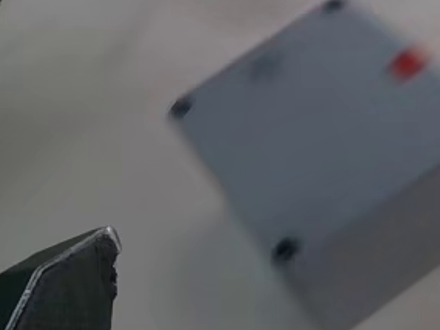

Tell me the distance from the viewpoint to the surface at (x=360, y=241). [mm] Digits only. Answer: 162
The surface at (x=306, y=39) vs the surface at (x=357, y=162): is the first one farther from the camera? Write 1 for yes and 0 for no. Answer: 1
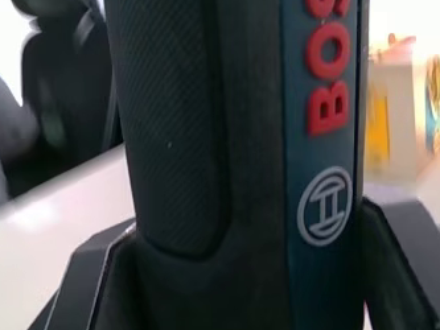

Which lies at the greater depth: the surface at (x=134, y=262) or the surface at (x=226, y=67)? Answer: surface at (x=134, y=262)
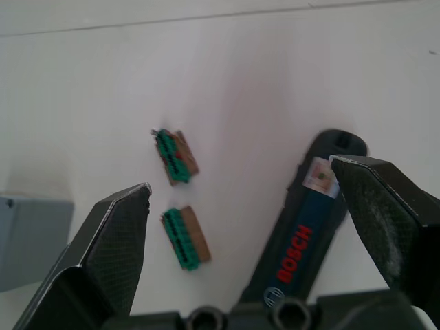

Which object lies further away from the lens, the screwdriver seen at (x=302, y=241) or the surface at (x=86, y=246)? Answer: screwdriver seen at (x=302, y=241)
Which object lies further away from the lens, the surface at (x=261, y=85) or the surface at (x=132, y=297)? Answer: surface at (x=261, y=85)
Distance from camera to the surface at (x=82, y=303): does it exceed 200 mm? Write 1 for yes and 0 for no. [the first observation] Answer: 0
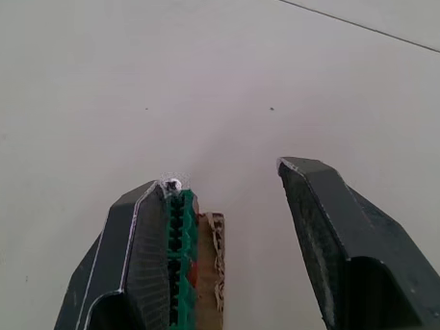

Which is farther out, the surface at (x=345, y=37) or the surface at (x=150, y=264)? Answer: surface at (x=345, y=37)
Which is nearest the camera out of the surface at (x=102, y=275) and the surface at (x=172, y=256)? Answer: surface at (x=102, y=275)
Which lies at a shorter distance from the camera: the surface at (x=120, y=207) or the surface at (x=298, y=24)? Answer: surface at (x=120, y=207)
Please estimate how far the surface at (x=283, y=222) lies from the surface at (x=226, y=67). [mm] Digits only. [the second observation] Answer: 22
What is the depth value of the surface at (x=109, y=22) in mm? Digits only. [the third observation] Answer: 253
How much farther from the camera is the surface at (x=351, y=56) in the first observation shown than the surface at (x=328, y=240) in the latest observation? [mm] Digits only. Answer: 119
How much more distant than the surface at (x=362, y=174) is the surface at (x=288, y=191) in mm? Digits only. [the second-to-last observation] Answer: 91
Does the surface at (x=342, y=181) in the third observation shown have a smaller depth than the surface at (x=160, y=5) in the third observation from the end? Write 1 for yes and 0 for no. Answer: 0
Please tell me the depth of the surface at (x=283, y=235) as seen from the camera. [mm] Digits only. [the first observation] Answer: 155
